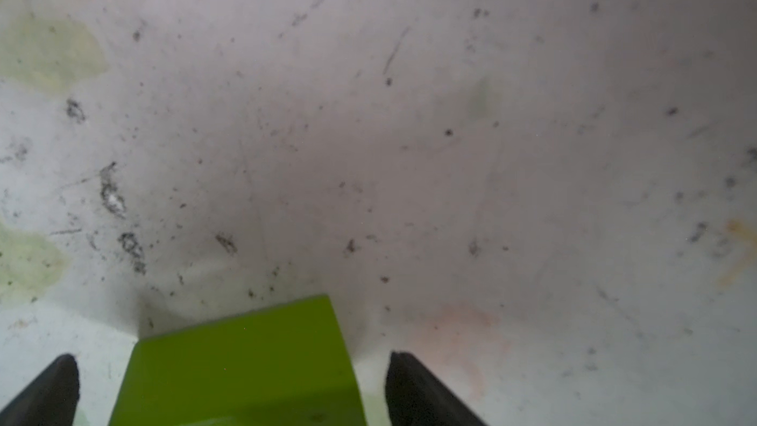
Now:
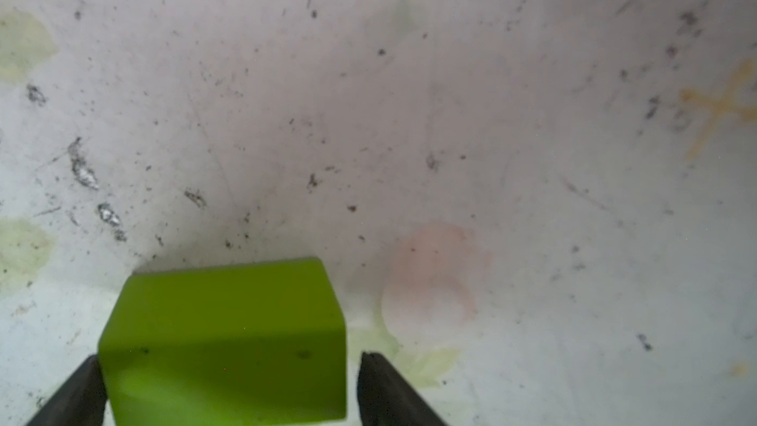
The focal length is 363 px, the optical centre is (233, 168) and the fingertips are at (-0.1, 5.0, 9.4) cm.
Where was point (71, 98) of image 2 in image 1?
[114, 121]
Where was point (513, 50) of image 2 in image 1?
[579, 153]
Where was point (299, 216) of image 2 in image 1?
[329, 278]
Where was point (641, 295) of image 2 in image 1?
[642, 402]
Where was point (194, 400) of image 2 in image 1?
out of view
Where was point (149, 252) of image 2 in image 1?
[167, 289]
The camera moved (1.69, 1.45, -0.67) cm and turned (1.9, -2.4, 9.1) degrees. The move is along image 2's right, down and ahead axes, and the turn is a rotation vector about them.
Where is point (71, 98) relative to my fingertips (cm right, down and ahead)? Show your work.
In image 1: (114, 121)
Lens distortion: small
Without the rotation = (114, 121) rotated by (-1.9, 2.4, -9.1) degrees = (126, 152)
Disparity in x = 126 - 71 = 55 px
Pixels from centre = 126 - 233 = -107 px
Depth = (focal length * move right - pixels from centre * move ahead) / disparity = (363 * 1.69 - (-107) * (-0.67)) / 55 = (613.47 - 71.69) / 55 = 541.78 / 55 = 9.9 cm
Right of the camera = (x - centre x) * depth / focal length = (71 - 233) * 9.9 / 363 = -4.4 cm
Down from the camera = (y - centre y) * depth / focal length = (98 - 168) * 9.9 / 363 = -1.9 cm
From the fingertips = (right, down, depth) - fingertips = (-4.4, -1.9, 9.9) - (-0.1, 5.0, 9.4) = (-4.3, -6.9, 0.5) cm
Is that point where the fingertips would close? no
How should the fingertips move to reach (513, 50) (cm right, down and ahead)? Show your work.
In image 1: (579, 153)
Lens distortion: small
Without the rotation = (579, 153) rotated by (-1.9, 2.4, -9.1) degrees = (602, 107)
Disparity in x = 602 - 513 = 89 px
Pixels from centre = 602 - 233 = 369 px
Depth = (focal length * move right - pixels from centre * move ahead) / disparity = (363 * 1.69 - 369 * (-0.67)) / 89 = (613.47 - (-247.23)) / 89 = 860.7 / 89 = 9.7 cm
Right of the camera = (x - centre x) * depth / focal length = (513 - 233) * 9.7 / 363 = 7.5 cm
Down from the camera = (y - centre y) * depth / focal length = (50 - 168) * 9.7 / 363 = -3.2 cm
From the fingertips = (right, down, depth) - fingertips = (7.5, -3.2, 9.7) - (-0.1, 5.0, 9.4) = (7.6, -8.2, 0.3) cm
Is that point where the fingertips would close? no
